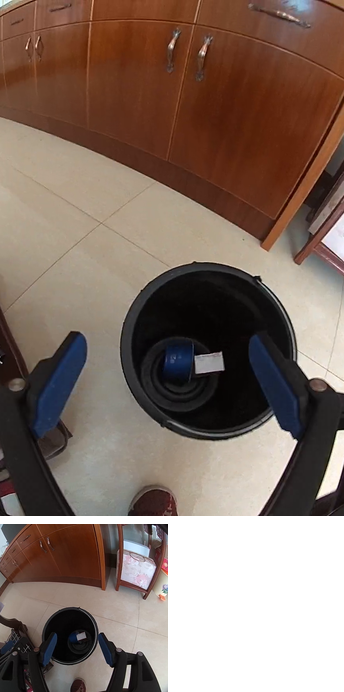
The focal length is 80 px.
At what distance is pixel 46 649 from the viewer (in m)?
0.069

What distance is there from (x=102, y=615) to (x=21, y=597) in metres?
1.151

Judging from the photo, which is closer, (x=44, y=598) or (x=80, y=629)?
(x=80, y=629)

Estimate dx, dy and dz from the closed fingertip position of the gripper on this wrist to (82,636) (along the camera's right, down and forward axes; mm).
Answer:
(3, 107, 278)

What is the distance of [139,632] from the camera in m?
0.445

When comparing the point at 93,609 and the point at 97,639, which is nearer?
the point at 97,639

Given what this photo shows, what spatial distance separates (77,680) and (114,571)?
3.474 ft

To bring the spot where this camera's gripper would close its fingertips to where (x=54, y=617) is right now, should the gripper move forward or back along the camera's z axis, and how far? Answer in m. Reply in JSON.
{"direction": "forward", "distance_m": 0.221}

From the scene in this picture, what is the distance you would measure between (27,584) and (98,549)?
124.0cm

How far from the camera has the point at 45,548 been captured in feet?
1.497

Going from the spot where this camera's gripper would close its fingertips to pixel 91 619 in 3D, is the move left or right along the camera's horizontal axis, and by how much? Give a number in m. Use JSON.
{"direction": "right", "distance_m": 0.038}

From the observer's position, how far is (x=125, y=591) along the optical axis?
0.636m

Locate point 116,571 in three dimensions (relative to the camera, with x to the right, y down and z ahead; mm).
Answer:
(259, -287, 538)

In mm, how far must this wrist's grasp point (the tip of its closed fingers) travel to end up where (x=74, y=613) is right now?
242

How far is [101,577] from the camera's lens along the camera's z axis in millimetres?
564

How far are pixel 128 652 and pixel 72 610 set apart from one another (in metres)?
0.445

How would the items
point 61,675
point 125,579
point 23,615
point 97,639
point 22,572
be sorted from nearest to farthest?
point 97,639
point 61,675
point 125,579
point 23,615
point 22,572

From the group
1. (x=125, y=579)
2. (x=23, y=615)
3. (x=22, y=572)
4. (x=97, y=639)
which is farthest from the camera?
(x=22, y=572)

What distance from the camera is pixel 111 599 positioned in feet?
2.033

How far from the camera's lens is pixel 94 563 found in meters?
0.485

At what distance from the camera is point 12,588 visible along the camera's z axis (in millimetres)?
1277

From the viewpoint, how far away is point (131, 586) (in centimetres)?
53.6

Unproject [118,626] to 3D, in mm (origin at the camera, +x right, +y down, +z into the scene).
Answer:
(243, 121, 503)

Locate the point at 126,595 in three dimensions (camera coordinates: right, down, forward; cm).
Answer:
(37.5, -11.7, 61.6)

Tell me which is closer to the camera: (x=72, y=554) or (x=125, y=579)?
(x=72, y=554)

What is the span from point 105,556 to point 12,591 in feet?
6.033

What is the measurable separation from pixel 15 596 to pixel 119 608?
60.04 inches
